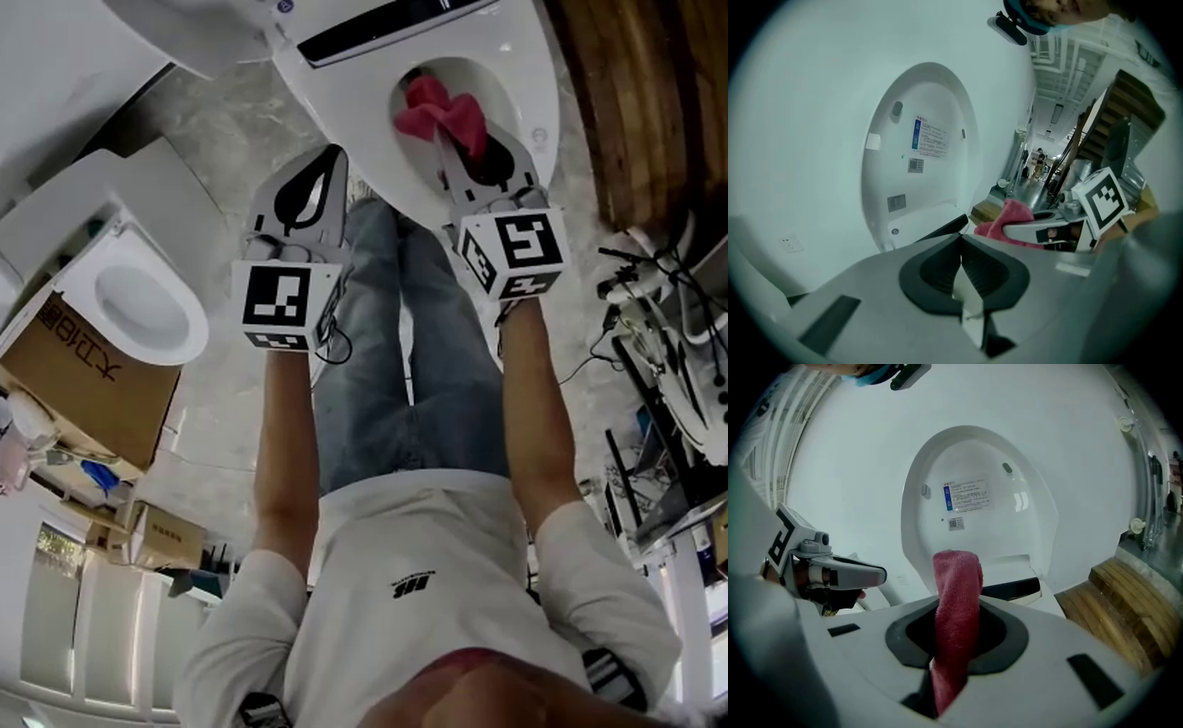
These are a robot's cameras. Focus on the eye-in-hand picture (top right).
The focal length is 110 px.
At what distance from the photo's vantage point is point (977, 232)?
20.4cm

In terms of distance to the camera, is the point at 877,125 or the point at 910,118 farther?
the point at 910,118

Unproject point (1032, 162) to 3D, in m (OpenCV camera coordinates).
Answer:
(3.403, -0.870, 4.239)

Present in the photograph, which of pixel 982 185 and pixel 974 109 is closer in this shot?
pixel 974 109

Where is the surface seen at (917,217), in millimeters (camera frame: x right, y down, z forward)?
(-129, 116, 320)

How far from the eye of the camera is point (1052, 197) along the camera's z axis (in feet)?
7.03

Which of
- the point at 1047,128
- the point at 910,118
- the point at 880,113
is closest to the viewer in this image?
the point at 880,113

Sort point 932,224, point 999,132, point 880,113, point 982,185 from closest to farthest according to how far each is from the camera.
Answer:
1. point 880,113
2. point 932,224
3. point 999,132
4. point 982,185

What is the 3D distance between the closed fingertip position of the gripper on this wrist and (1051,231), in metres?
0.13

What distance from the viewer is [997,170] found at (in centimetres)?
133.6

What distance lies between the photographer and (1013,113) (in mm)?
1018

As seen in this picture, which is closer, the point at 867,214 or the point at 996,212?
the point at 867,214

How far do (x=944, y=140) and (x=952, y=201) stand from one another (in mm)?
249

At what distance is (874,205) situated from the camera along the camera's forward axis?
204 mm

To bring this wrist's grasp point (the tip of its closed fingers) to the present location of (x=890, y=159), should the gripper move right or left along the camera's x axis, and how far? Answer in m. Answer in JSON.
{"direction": "left", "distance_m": 0.161}

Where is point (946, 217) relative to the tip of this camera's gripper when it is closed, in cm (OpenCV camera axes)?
(-4.8, 8.3, 28.0)

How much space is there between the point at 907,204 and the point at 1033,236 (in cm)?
29.6

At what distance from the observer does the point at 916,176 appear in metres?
0.29

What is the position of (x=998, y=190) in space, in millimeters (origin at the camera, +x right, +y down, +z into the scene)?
(619, 139, 1549)

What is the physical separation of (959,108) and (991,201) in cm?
125.6

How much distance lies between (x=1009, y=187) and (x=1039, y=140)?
14.032 feet

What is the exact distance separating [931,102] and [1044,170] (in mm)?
5351

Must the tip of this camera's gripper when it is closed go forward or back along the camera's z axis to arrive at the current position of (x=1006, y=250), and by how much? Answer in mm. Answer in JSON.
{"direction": "back", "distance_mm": 47}

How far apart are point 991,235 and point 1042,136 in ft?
18.25

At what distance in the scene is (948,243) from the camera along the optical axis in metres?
0.08

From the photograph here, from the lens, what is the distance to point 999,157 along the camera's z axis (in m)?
1.17

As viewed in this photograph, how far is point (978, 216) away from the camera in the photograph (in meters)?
1.15
